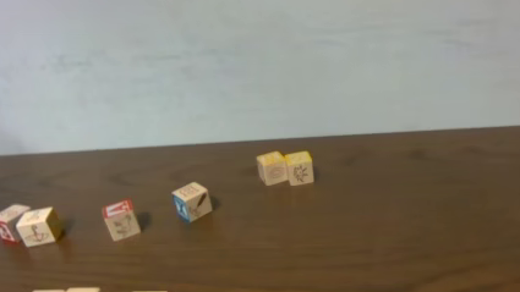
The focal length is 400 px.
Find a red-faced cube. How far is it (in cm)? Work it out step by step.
Location: (4, 220)
Endpoints: (2, 239), (12, 206)
Size in the image = √((12 − 2)² + (239 − 206)²) = 34 px
Physical size ≈ 3.9 cm
Depth = focal length × physical size / size in the image = 400 × 3.9 / 34 = 45.9 cm
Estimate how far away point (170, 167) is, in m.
0.568
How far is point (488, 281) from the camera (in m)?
0.328
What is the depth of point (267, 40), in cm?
54.4
